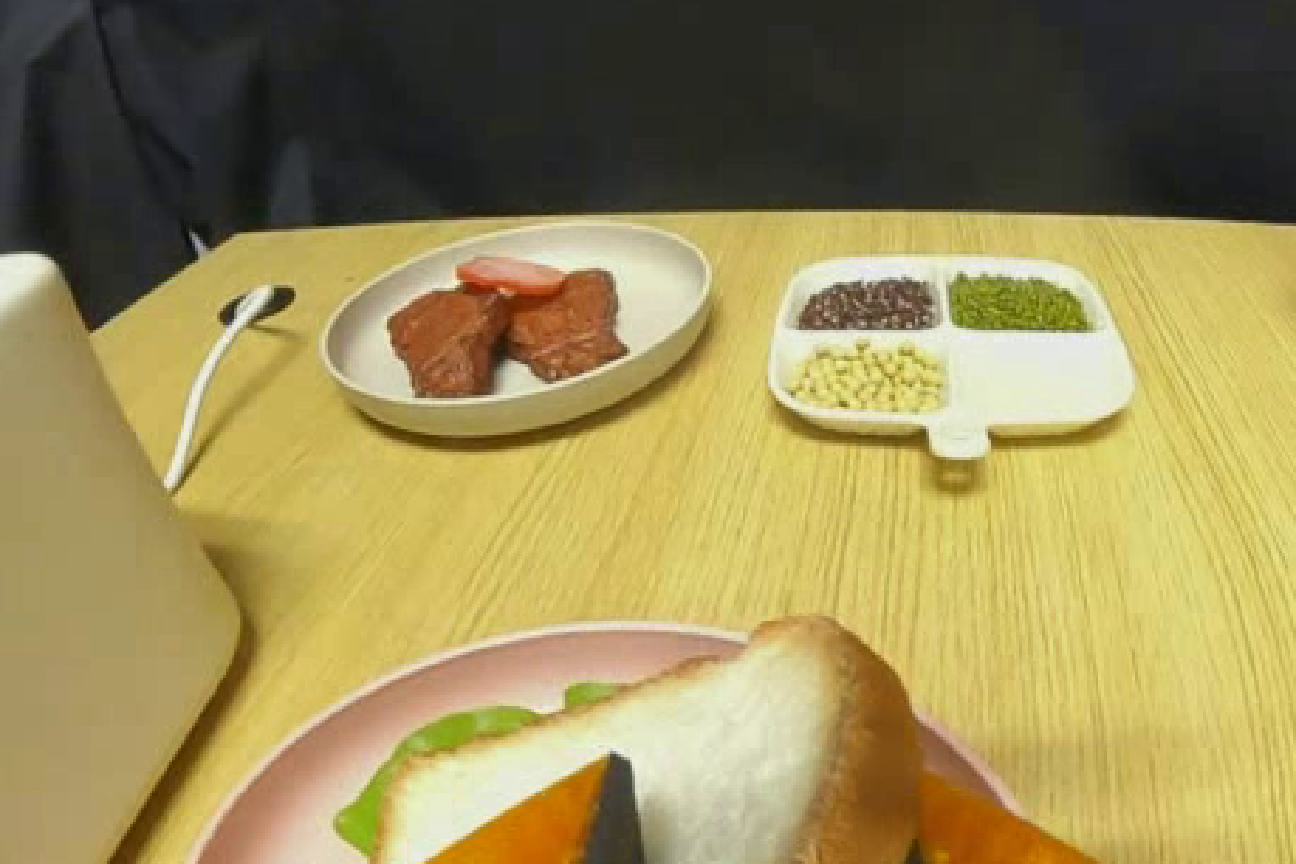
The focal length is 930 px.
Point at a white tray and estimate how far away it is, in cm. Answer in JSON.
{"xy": [1043, 382], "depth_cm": 41.0}
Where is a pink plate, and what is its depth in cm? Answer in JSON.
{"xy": [264, 848], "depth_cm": 18.6}
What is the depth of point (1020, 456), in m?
0.384
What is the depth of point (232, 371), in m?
0.494
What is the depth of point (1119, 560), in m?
0.317
